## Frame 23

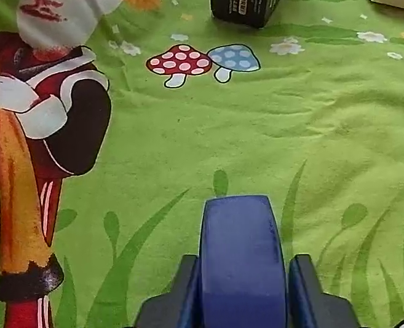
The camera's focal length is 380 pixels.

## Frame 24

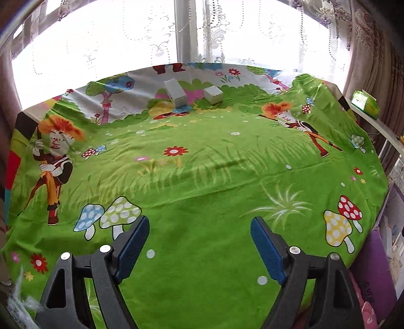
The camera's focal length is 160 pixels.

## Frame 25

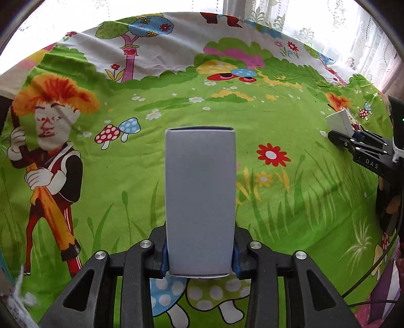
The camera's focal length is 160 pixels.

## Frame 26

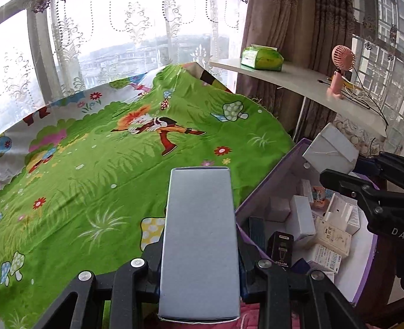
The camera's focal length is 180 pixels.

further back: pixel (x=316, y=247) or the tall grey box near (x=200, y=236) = Pixel (x=316, y=247)
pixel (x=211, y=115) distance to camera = 41.8 cm
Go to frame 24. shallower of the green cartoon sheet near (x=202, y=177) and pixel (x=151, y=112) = The green cartoon sheet near (x=202, y=177)
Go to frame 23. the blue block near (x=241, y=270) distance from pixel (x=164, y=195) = 6.2 cm
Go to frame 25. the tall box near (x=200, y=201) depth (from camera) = 7.6 cm
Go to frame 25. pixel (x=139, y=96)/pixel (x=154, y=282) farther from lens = Pixel (x=139, y=96)
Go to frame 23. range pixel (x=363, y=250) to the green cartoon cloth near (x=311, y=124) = 6.9 cm
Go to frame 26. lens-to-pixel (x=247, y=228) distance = 32.2 cm
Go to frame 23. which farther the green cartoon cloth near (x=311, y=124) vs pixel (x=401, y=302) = The green cartoon cloth near (x=311, y=124)
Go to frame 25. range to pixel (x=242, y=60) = 27.4 cm
